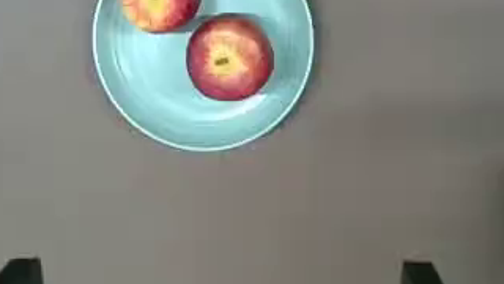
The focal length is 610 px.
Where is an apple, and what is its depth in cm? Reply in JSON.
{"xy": [229, 54], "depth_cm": 50.8}
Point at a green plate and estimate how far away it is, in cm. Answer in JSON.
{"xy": [140, 67], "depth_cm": 57.0}
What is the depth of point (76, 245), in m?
0.61
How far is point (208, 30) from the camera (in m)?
0.51
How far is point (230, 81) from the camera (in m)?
0.51
